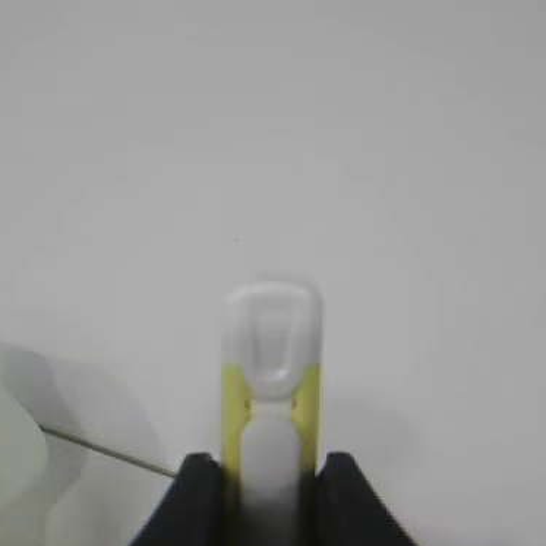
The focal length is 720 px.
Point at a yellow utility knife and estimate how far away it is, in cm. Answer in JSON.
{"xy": [273, 330], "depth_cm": 10.4}
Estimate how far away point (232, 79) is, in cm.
60.1
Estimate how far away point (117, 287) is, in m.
0.430
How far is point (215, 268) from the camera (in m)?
0.435
